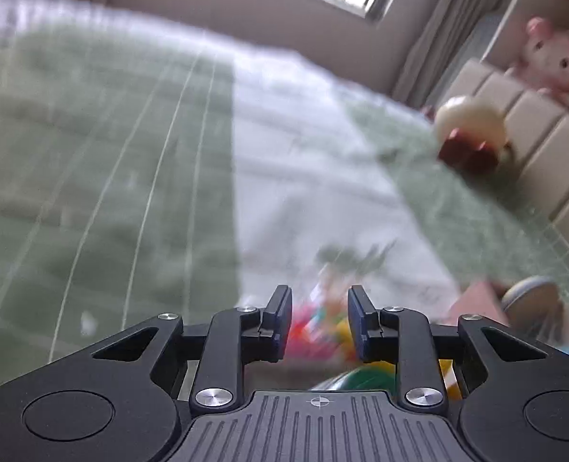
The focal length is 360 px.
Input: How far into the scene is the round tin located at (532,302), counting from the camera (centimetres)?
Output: 33 cm.
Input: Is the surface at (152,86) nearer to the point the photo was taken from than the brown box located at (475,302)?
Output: No.
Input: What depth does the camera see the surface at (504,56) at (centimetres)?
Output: 112 cm.
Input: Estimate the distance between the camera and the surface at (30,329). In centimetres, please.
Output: 20 cm.
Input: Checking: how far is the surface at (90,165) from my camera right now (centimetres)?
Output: 36 cm.
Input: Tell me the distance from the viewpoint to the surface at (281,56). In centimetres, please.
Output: 106 cm.
